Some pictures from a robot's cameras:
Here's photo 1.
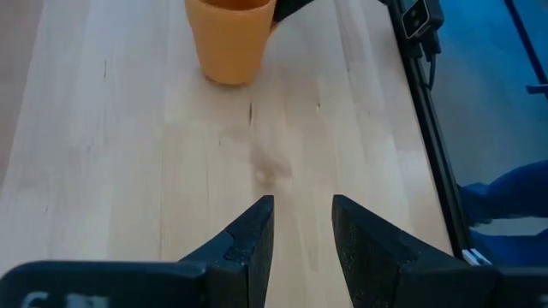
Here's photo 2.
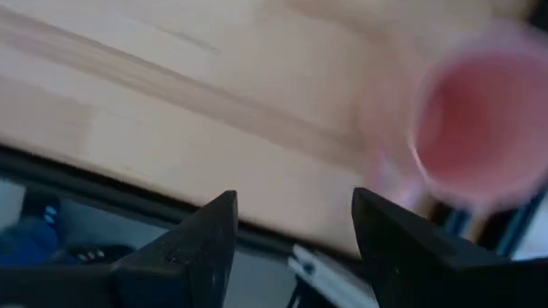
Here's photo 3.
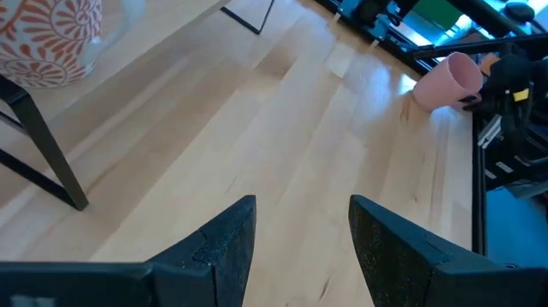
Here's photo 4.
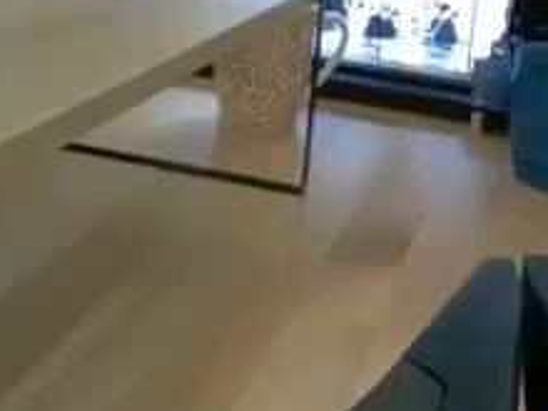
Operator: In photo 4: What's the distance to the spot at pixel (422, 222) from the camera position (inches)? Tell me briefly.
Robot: The spot at pixel (422, 222) sits about 21.8 inches away.
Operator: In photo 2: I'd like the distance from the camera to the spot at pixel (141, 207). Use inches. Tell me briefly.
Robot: 9.4 inches, roughly.
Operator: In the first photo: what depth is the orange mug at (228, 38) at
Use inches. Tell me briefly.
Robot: Maybe 10.4 inches.
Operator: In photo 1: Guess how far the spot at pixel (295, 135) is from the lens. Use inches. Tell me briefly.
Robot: Somewhere near 13.4 inches.
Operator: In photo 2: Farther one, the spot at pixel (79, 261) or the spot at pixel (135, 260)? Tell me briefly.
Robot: That's the spot at pixel (79, 261).
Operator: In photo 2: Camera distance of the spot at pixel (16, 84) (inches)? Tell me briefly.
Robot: Close to 8.5 inches.
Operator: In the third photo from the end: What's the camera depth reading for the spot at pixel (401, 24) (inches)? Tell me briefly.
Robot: Estimated at 9.1 inches.
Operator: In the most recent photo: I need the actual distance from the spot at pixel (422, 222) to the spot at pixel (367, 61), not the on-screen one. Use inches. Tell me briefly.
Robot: My estimate is 13.6 inches.
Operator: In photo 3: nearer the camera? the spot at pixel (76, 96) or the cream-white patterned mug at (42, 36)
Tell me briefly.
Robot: The cream-white patterned mug at (42, 36) is closer to the camera.
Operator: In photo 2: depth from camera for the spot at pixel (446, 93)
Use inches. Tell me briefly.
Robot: Somewhere near 9.3 inches.
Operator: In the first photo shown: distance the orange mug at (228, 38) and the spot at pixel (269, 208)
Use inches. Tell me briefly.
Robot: 8.7 inches or so.
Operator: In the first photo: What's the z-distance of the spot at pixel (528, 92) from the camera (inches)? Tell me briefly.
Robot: About 65.3 inches from the camera.
